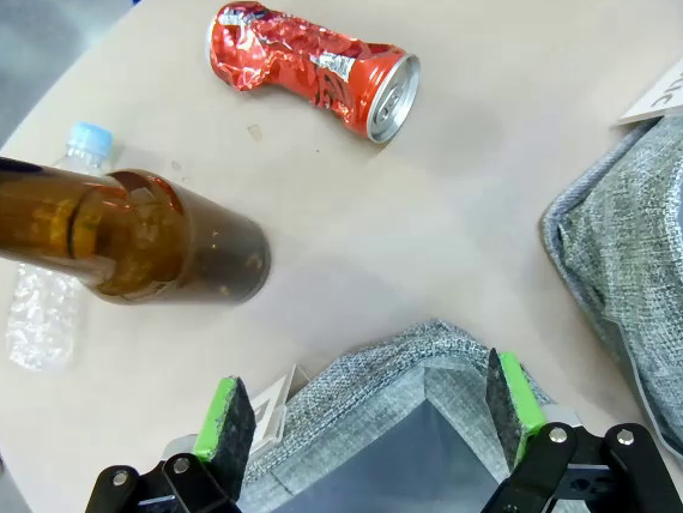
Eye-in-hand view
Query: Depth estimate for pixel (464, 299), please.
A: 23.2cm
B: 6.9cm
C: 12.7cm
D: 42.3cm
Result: A
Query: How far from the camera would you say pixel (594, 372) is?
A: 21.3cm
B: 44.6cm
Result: A
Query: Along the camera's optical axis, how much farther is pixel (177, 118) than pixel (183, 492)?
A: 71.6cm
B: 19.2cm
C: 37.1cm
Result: B
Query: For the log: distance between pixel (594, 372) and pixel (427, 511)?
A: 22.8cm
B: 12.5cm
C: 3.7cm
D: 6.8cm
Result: B
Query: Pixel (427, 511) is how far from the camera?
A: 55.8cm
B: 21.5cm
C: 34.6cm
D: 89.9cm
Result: B
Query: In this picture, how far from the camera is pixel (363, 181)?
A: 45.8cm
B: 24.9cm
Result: B
